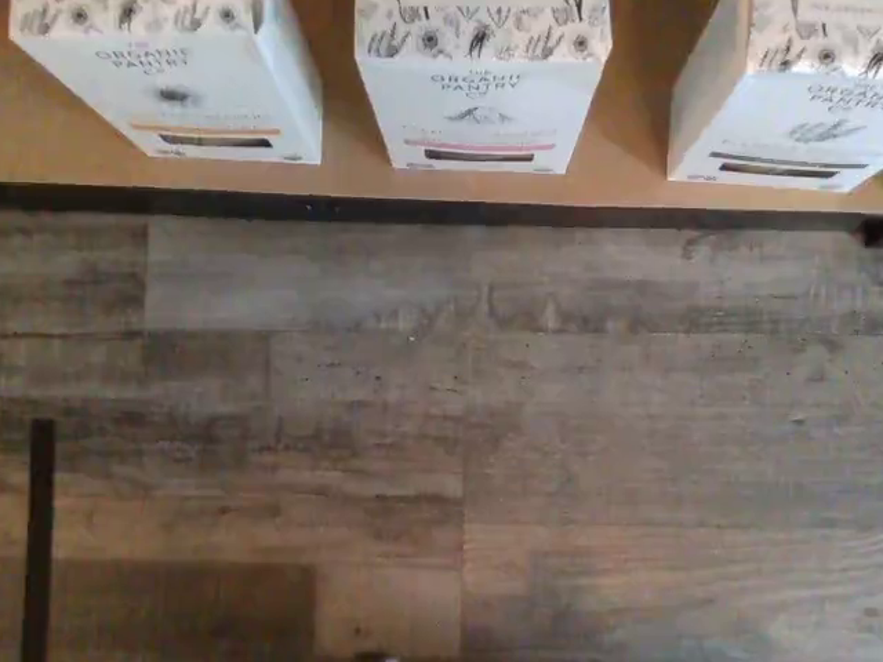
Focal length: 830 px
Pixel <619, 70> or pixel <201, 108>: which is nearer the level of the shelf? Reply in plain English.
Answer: It's pixel <619, 70>.
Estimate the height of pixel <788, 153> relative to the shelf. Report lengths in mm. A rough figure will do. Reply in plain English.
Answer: It's 82mm up.
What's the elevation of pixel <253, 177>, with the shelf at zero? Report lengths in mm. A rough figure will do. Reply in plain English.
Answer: It's 0mm up.
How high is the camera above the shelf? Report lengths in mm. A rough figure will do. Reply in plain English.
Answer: It's 570mm up.
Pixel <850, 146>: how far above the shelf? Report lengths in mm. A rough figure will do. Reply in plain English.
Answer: It's 100mm up.
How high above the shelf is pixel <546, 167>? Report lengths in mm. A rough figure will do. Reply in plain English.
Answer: Its height is 18mm.
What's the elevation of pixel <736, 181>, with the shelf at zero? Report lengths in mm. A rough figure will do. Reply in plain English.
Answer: Its height is 19mm.
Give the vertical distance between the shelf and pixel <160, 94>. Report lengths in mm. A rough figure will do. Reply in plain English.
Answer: It's 112mm up.
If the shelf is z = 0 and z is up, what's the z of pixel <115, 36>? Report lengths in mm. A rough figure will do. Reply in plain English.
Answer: Its height is 176mm.
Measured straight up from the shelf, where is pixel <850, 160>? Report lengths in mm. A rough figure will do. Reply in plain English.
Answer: It's 76mm up.
